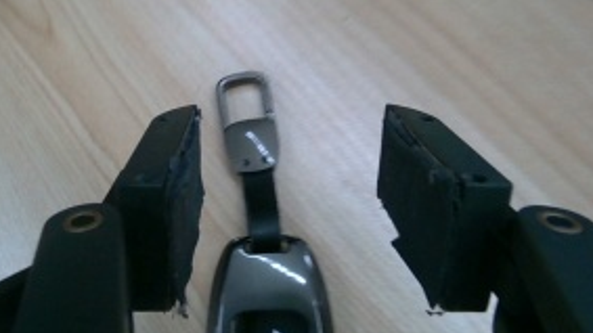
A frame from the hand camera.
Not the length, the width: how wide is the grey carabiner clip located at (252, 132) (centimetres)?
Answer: 1.9 cm.
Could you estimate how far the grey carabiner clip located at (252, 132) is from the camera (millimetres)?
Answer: 173 mm.
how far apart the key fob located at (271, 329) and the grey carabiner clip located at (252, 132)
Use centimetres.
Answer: 6.8 cm.
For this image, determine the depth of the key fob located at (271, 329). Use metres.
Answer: 0.143 m.
